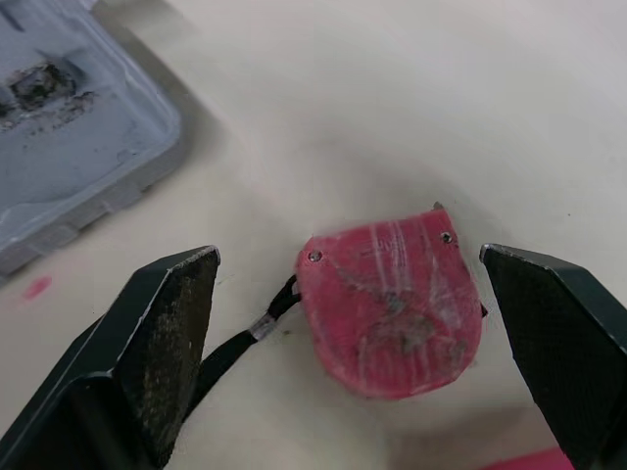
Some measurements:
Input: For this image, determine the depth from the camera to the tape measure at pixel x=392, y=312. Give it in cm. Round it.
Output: 12 centimetres or so.
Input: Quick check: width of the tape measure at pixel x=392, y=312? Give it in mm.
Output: It's about 53 millimetres across.
